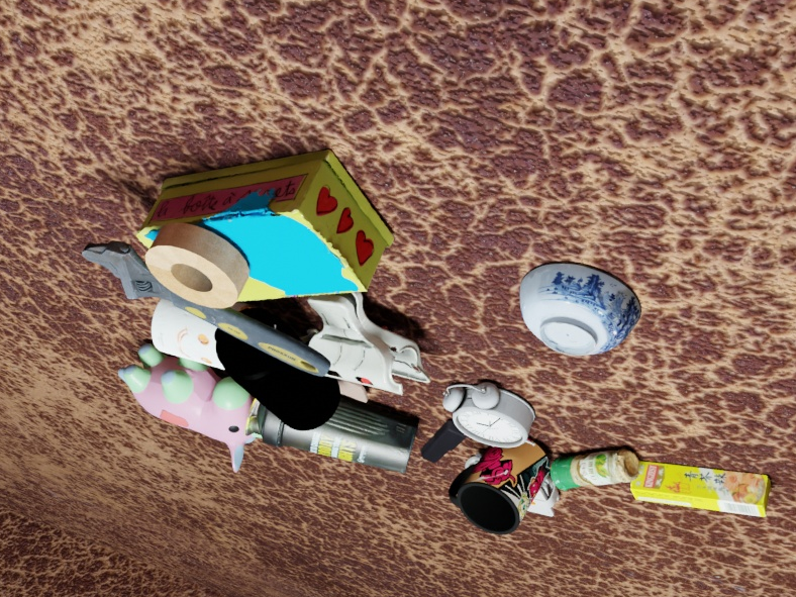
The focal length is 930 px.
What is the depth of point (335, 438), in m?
1.173
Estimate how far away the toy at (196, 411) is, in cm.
130.6
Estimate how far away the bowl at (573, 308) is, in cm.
85.0
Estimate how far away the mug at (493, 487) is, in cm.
115.2
